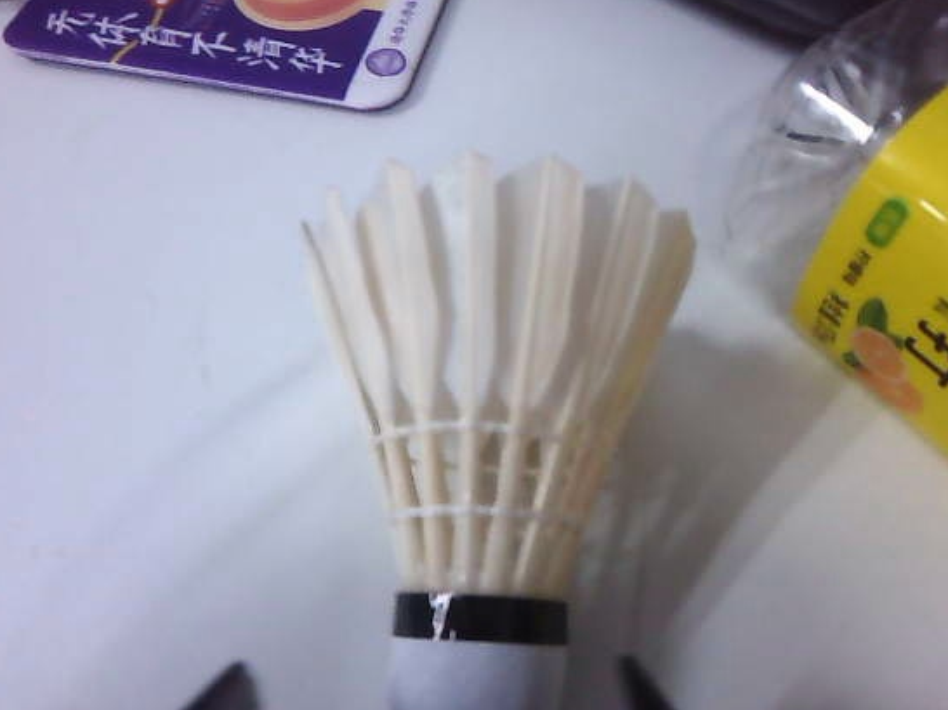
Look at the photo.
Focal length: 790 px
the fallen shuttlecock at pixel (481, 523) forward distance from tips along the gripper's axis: 2.3 cm.
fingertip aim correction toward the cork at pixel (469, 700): Right: 0.2 cm, down: 1.5 cm.
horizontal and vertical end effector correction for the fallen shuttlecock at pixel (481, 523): Right: 0.3 cm, up: 0.2 cm.
